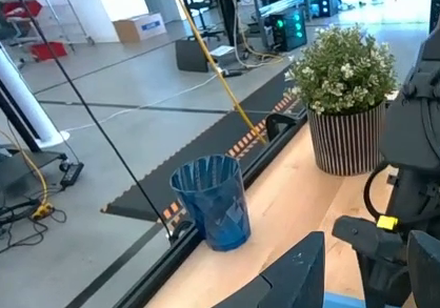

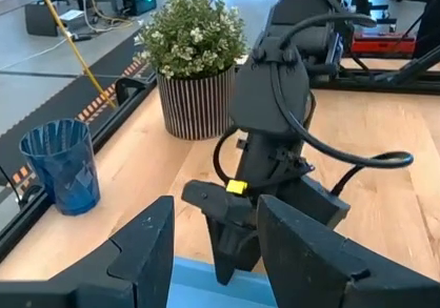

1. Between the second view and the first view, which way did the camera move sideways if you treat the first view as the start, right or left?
right
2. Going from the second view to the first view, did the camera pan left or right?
left
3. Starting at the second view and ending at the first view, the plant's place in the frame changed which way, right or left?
right
